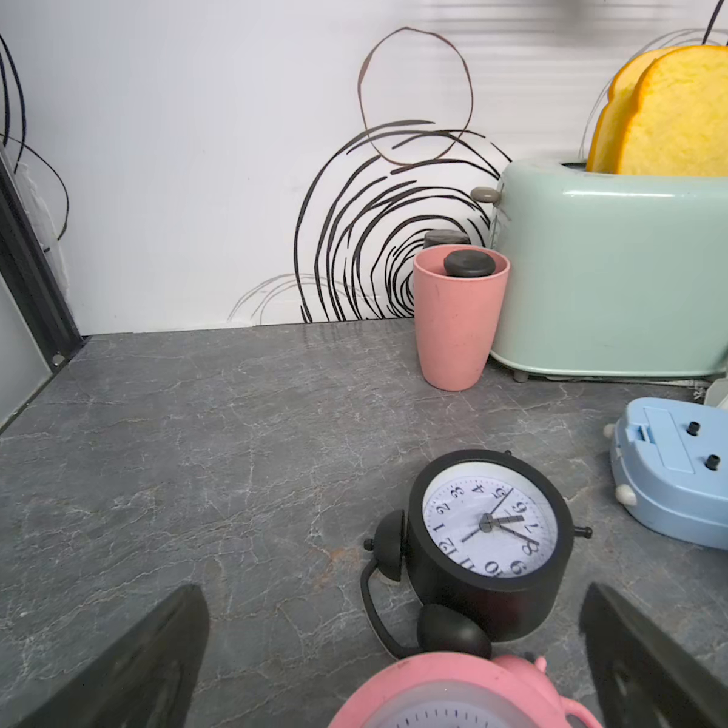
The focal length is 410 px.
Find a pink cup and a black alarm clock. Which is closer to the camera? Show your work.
Pink cup: at (458, 304), depth ~ 30.9 cm
Black alarm clock: at (483, 539), depth ~ 21.5 cm
Comparison: 21.5 < 30.9
Closer: black alarm clock
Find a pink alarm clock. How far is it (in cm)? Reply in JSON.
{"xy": [438, 688], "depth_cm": 16.1}
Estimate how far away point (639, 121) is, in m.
0.303
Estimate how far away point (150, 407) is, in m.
0.347
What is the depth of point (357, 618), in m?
0.213
